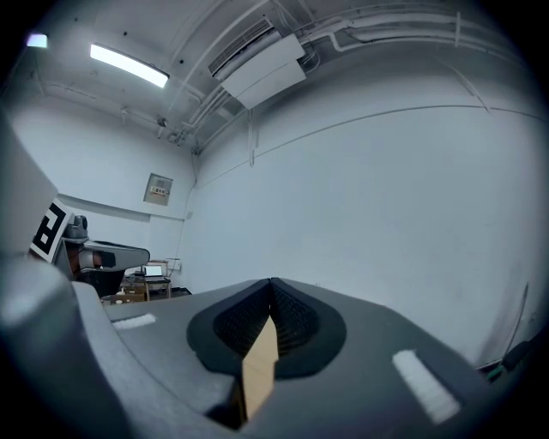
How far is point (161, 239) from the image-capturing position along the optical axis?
70.79 inches

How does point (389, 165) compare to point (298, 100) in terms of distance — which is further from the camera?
point (298, 100)

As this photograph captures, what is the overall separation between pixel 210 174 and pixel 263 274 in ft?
5.702

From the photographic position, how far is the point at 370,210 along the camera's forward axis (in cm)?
68.7

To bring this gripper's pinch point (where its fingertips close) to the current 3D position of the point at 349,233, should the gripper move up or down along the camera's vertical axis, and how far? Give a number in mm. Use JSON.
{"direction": "down", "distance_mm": 50}

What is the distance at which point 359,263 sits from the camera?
67.1cm

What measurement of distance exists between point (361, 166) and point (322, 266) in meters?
0.722

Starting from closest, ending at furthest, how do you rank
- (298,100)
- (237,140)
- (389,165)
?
(389,165) → (298,100) → (237,140)

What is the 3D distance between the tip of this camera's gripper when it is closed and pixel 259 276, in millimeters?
1074

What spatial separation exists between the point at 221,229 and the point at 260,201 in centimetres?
63.9

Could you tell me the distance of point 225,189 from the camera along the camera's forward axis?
5.282 ft

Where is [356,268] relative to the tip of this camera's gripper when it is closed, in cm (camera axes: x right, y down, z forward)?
(50.5, 25.9, 56.9)

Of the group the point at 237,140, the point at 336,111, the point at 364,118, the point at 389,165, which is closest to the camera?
the point at 389,165

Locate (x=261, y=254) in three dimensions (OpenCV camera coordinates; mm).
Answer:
(-109, 323, 1103)

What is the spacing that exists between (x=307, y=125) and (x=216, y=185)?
140.4 centimetres

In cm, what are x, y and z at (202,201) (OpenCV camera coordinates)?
(-113.6, -25.9, 192.6)

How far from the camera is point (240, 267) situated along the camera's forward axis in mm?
1212

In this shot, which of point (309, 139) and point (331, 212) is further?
point (309, 139)

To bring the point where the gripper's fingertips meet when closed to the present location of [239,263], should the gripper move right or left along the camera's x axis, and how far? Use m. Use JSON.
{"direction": "left", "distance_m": 0.330}

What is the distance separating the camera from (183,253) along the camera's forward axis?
212.5 centimetres

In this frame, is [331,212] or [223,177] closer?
[331,212]

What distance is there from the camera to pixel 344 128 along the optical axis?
0.843 meters

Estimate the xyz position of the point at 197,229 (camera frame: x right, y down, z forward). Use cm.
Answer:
(-118.9, 19.1, 186.1)

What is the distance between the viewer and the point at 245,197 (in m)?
1.344

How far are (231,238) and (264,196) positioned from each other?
59.4 cm

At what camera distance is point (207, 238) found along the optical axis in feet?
5.404

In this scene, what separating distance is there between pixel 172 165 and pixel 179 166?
134 millimetres
